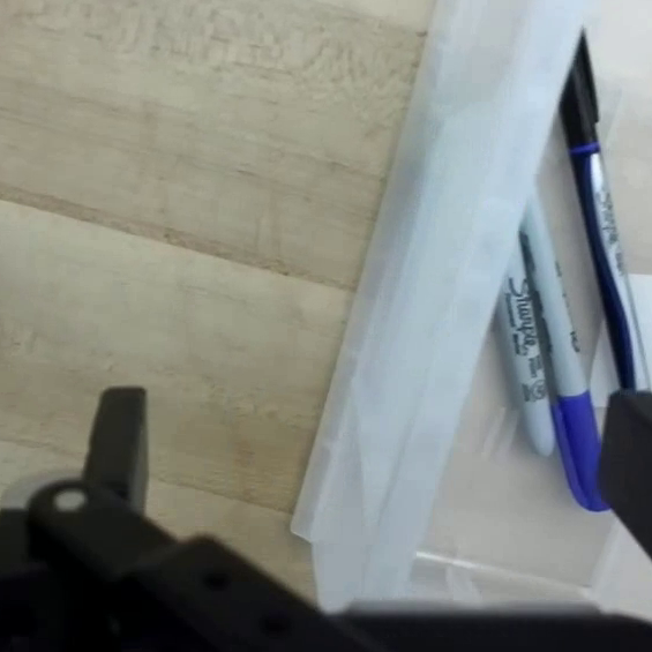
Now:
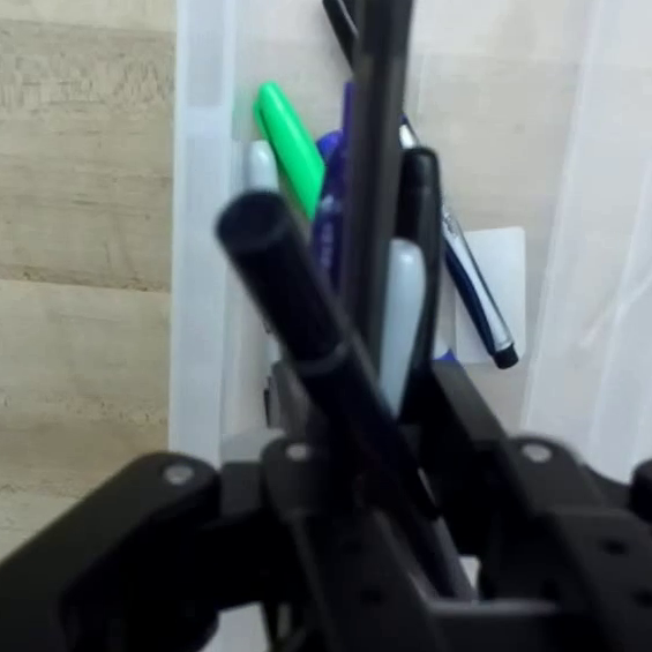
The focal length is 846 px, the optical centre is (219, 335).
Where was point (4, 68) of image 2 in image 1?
[196, 18]
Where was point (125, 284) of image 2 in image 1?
[266, 265]
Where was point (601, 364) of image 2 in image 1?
out of view
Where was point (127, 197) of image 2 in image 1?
[290, 176]
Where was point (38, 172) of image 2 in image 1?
[205, 132]
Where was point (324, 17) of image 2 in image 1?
hidden
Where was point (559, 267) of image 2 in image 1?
out of view
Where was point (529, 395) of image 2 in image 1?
hidden
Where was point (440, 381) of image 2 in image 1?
moved
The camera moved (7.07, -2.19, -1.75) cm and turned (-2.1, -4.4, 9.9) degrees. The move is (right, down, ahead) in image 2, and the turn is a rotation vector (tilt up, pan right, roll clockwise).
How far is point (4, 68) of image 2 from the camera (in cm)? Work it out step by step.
Match in image 1: (196, 18)
Lens distortion: small
With the camera's turn undone = (196, 18) rotated by (2.1, 4.4, -9.9) degrees = (203, -14)
Disparity in x = 203 - 4 = 199 px
Pixels from centre = 203 - 219 = -16 px
Depth = (focal length * move right - pixels from centre * move ahead) / disparity = (846 * 7.07 - (-16) * (-1.75)) / 199 = (5981.22 - 28) / 199 = 5953.22 / 199 = 29.9 cm
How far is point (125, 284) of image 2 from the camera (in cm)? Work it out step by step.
Match in image 1: (266, 265)
Lens distortion: small
With the camera's turn undone = (266, 265) rotated by (2.1, 4.4, -9.9) degrees = (316, 220)
Disparity in x = 316 - 125 = 191 px
Pixels from centre = 316 - 219 = 97 px
Depth = (focal length * move right - pixels from centre * move ahead) / disparity = (846 * 7.07 - 97 * (-1.75)) / 191 = (5981.22 - (-169.75)) / 191 = 6150.97 / 191 = 32.2 cm
